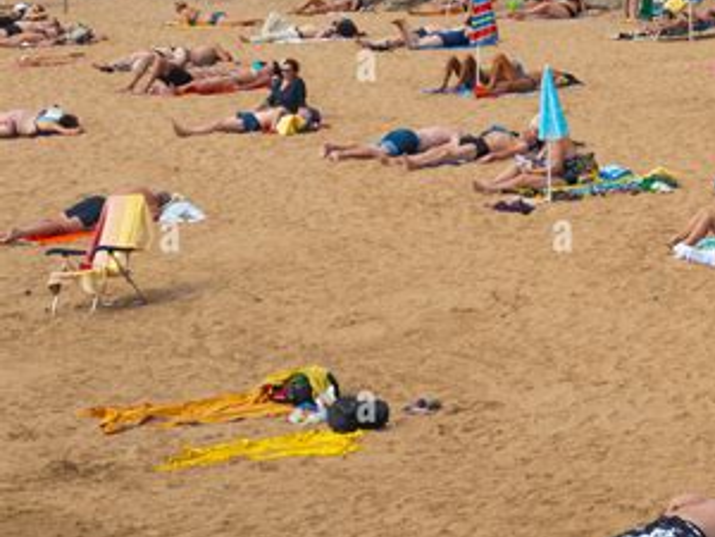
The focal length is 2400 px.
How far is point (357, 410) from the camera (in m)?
12.320
